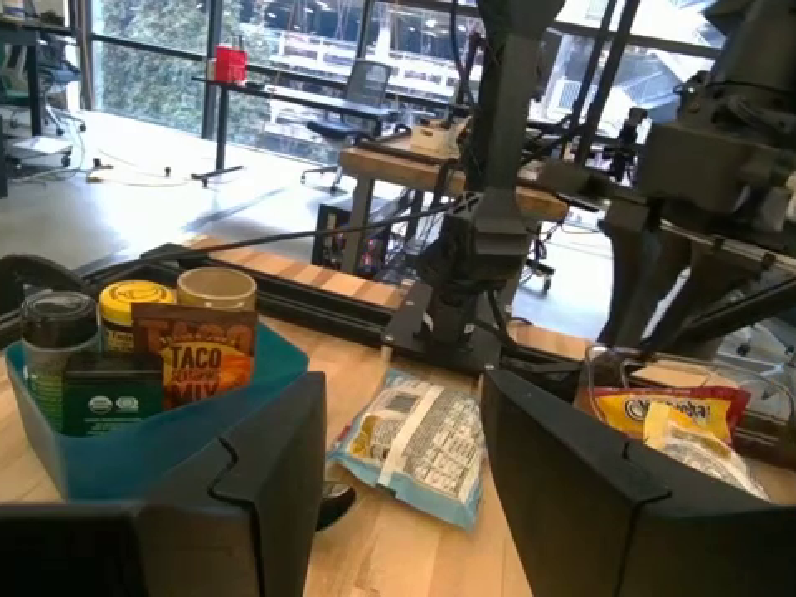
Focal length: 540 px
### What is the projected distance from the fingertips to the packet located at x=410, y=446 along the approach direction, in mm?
Approx. 234 millimeters

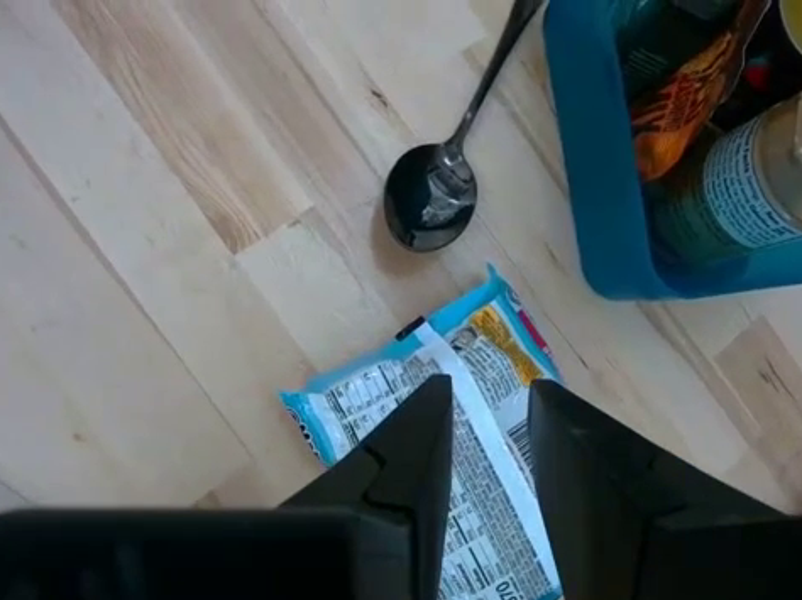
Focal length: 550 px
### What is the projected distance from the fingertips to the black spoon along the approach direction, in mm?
Approx. 155 millimeters

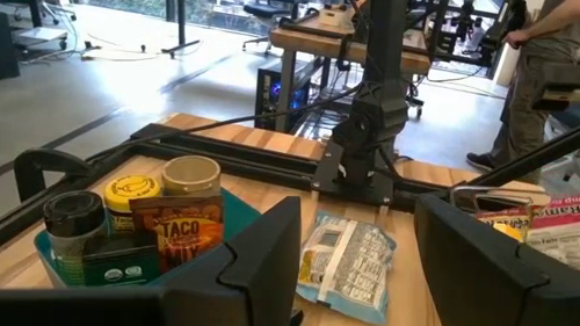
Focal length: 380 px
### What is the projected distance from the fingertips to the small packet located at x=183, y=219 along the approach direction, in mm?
Approx. 214 millimeters

